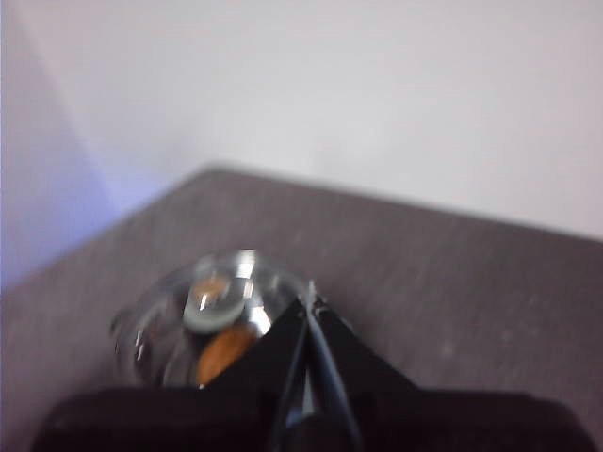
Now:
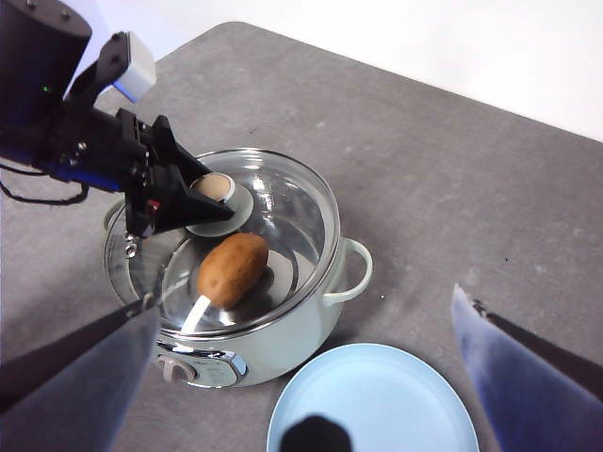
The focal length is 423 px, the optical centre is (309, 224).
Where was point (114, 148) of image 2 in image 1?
moved
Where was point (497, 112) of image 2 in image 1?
[445, 213]
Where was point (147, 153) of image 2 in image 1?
moved
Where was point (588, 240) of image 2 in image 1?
[543, 307]
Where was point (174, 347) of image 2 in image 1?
hidden
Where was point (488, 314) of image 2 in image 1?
on the gripper
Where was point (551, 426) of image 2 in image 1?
on the gripper
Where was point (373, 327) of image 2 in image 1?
hidden
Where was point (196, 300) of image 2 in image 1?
hidden
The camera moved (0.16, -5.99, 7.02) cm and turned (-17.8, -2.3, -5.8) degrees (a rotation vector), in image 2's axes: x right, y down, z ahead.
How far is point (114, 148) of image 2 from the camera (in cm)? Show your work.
Match in image 1: it moved, so can't triangulate
Depth ≈ 33.8 cm
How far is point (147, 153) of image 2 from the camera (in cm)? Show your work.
Match in image 1: it moved, so can't triangulate
Depth ≈ 37.2 cm
